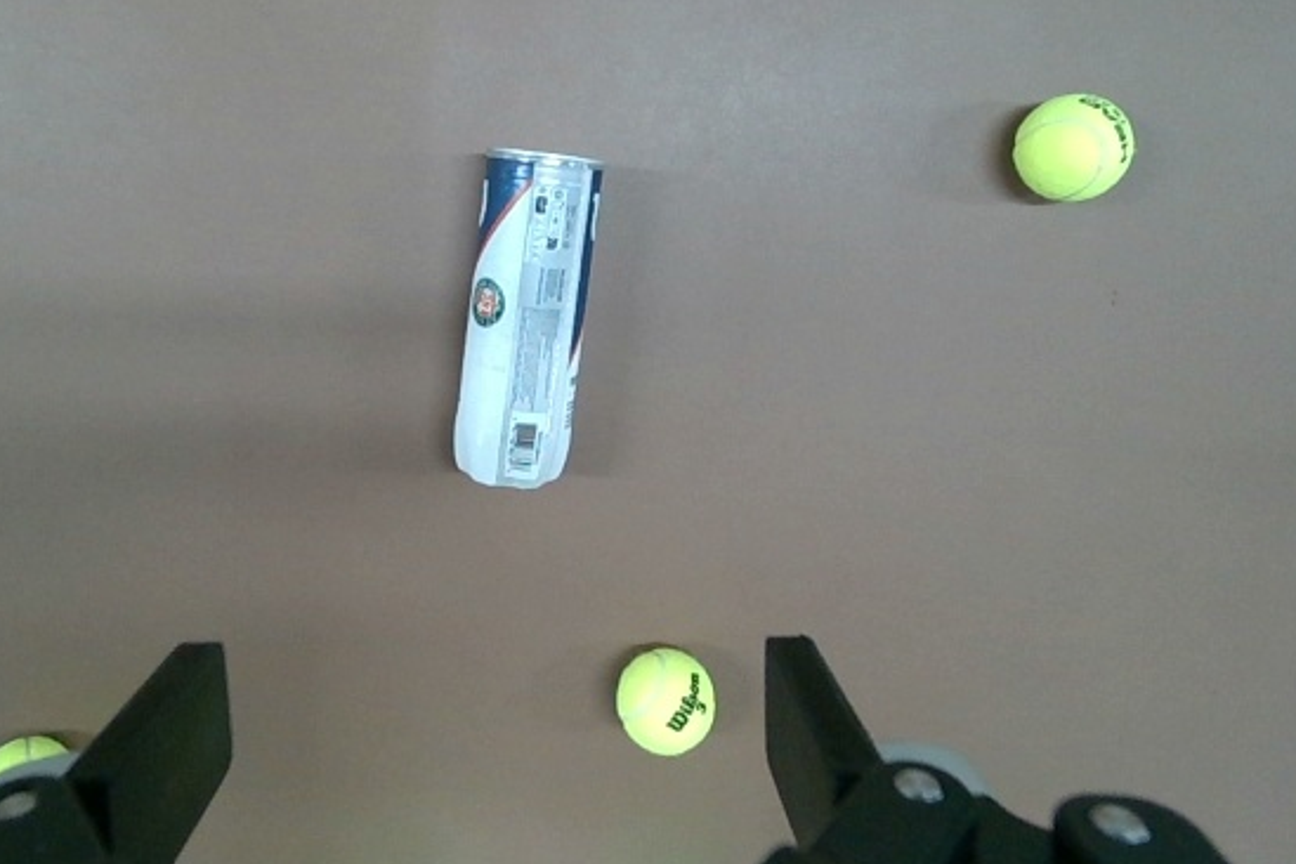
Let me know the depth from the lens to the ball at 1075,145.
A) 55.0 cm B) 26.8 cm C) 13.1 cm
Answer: A)
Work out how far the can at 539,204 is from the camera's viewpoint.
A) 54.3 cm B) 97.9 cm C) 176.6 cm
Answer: A)
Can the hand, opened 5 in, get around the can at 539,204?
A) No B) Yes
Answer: B)
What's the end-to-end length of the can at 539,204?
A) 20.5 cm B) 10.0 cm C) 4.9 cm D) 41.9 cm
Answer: A)
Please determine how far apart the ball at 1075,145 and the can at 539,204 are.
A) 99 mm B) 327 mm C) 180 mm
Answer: B)
